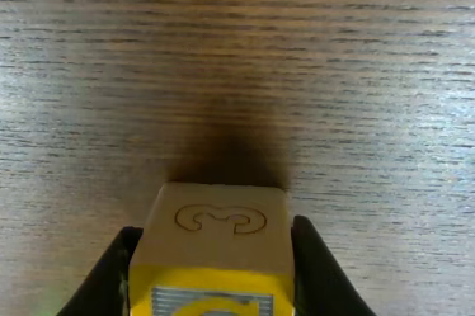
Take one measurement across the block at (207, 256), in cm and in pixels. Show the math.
True span ≈ 3.0 cm
Edge pixels: (132, 256), (292, 256)
Span in the image = 292 − 132 = 160 px
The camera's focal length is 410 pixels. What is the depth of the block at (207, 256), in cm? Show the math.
Depth = focal length × true span / span in the image = 410 × 3.0 / 160 = 7.7 cm
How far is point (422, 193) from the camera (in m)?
0.10
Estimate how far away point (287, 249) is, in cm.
7.8
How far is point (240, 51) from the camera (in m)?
0.08
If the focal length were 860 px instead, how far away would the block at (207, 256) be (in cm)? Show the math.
Depth = focal length × true span / span in the image = 860 × 3.0 / 160 = 16.1 cm
